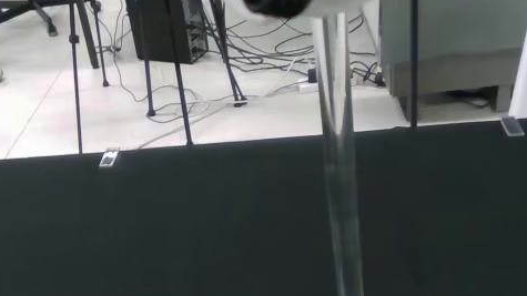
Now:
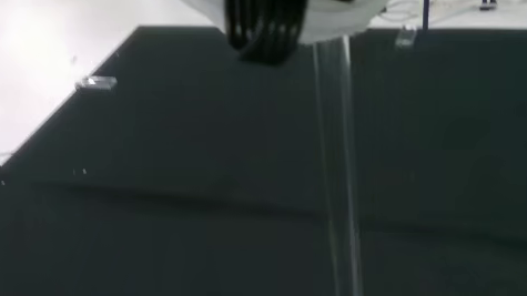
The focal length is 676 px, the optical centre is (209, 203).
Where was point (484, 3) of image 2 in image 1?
[236, 100]
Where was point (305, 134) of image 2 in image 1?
[16, 258]
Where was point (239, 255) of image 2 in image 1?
out of view
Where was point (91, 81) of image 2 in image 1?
out of view
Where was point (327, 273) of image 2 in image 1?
out of view
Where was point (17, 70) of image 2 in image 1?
out of view
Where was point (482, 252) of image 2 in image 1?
out of view
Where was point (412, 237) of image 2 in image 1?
out of view
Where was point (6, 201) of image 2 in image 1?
out of view
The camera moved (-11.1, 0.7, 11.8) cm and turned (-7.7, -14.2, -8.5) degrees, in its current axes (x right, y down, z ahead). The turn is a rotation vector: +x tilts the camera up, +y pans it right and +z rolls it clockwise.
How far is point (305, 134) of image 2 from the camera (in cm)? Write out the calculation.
Match in image 1: (16, 258)
Lens distortion: small
Corrected for the turn = (16, 258) rotated by (7.7, 14.2, 8.5) degrees = (189, 151)
Disparity in x = 189 - 305 = -116 px
Pixels from centre = 189 - 209 = -20 px
Depth = (focal length * move right - pixels from centre * move ahead) / disparity = (676 * (-11.1) - (-20) * 11.8) / (-116) = (-7503.6 - (-236)) / (-116) = -7267.6 / (-116) = 62.7 cm
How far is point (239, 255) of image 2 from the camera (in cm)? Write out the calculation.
Match in image 1: out of view, so can't triangulate
Estimated depth ≈ 52.5 cm
